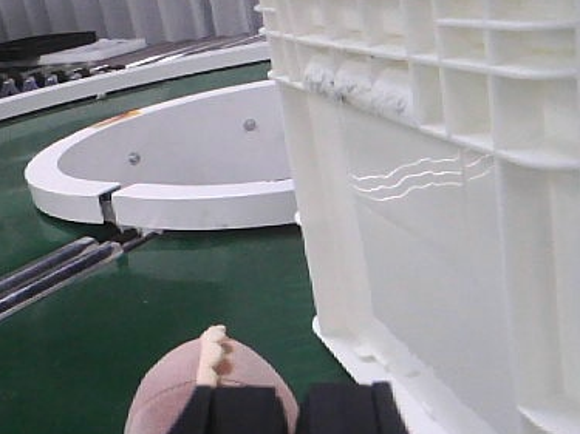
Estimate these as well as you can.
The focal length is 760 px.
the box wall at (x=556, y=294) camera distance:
23 cm.
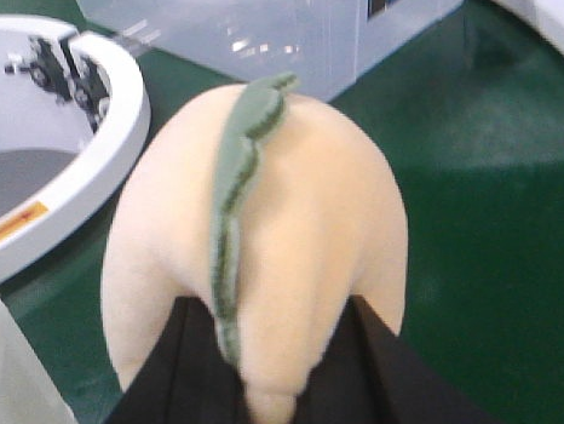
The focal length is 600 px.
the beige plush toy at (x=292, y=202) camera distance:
11 cm.
